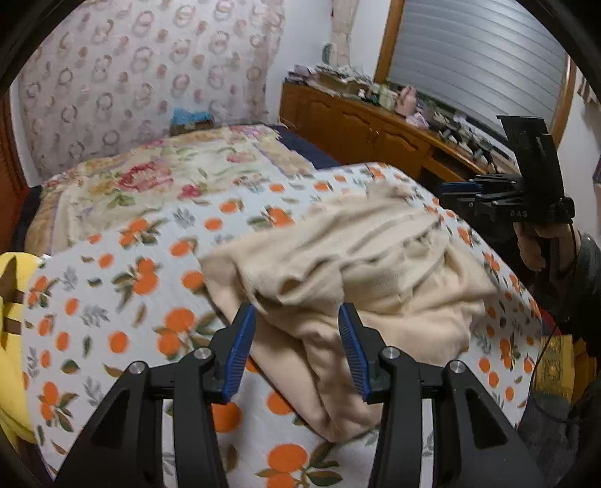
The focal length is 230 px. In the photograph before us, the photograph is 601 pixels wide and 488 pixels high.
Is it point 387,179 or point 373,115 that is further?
point 373,115

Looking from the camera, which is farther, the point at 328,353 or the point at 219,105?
the point at 219,105

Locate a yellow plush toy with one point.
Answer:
(11, 318)

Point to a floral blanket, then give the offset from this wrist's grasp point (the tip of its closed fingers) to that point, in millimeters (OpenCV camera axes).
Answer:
(150, 180), offset (-592, -310, 631)

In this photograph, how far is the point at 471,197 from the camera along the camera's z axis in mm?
198

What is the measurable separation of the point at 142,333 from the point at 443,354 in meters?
0.230

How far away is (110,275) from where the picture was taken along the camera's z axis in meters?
0.178

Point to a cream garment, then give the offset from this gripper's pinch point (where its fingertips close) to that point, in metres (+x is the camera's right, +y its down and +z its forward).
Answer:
(357, 263), offset (0.040, -0.025, 0.021)

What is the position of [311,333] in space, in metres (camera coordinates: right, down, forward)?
(0.008, 0.052, 0.137)

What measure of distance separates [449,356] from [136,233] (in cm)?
32.4

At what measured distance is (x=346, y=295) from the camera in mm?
152

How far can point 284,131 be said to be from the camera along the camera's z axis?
1286 millimetres

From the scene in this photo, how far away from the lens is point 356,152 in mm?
1496

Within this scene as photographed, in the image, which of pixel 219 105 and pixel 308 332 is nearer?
pixel 308 332

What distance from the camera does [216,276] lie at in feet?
0.591

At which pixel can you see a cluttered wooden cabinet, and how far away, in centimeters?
(357, 124), 138.5 centimeters

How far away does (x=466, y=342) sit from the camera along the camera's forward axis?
13.8 centimetres

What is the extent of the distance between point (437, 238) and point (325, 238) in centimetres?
11.1

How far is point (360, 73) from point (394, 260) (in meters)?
1.986

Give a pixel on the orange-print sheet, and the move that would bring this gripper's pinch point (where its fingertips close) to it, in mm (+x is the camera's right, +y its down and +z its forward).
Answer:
(112, 299), offset (-175, 13, 32)

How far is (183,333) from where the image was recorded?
161 millimetres

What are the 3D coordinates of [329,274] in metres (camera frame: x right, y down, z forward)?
(0.019, 0.015, 0.143)
